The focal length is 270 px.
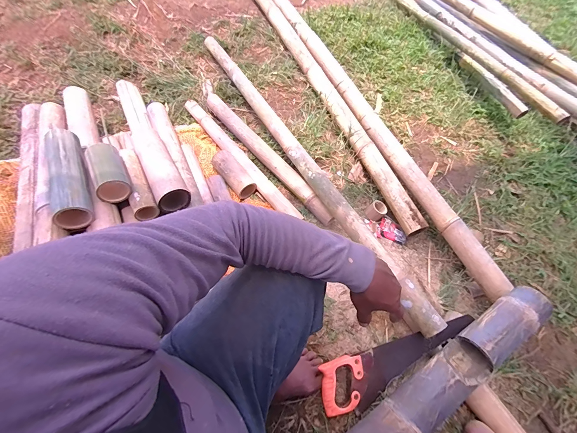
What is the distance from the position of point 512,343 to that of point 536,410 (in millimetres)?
283

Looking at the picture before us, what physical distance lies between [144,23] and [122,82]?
60.8 centimetres

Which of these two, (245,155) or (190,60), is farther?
(190,60)

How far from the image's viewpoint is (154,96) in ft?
3.859

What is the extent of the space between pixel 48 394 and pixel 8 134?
1289 mm

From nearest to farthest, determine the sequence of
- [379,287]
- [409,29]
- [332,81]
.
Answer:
[379,287] < [332,81] < [409,29]

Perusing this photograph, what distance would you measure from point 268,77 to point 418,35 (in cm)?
97.8

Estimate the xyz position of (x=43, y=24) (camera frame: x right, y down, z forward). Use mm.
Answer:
(-1240, -971, 1402)

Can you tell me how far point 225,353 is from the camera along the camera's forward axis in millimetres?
398

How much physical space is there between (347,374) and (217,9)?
1868 millimetres

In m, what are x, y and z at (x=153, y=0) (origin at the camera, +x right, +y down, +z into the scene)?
(-0.787, -1.260, 1.598)

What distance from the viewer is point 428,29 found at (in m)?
1.538

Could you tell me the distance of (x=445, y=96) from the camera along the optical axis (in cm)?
134.2

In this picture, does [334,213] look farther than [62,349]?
Yes

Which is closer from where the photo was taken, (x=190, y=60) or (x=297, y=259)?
(x=297, y=259)

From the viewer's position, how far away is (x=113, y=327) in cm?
16.7

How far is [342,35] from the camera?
4.889 feet

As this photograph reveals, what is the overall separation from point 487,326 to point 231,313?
0.650 m

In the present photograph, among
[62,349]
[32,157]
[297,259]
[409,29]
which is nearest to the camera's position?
[62,349]

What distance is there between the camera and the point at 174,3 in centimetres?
155.4

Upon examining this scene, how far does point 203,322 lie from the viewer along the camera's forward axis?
0.415 m

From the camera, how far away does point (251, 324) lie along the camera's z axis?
386mm

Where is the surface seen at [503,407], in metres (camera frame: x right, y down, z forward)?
(0.531, 0.472, 0.638)
